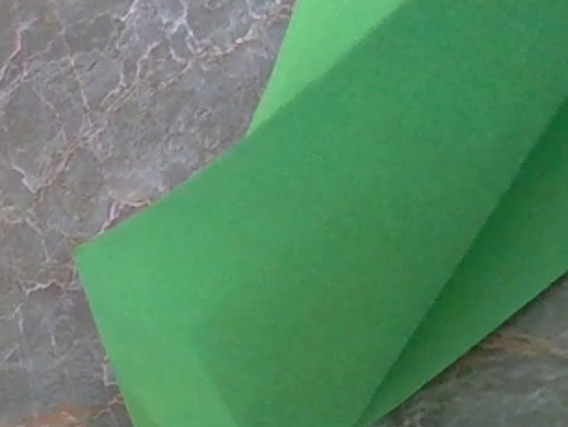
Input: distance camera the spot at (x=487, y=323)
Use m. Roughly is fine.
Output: about 0.10 m
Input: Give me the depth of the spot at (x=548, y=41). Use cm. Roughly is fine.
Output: about 10 cm
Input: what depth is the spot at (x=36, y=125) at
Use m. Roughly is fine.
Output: about 0.18 m
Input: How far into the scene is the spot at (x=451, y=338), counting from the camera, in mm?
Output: about 107 mm
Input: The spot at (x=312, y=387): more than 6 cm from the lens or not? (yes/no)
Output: yes
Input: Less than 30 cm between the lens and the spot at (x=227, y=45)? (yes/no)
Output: yes
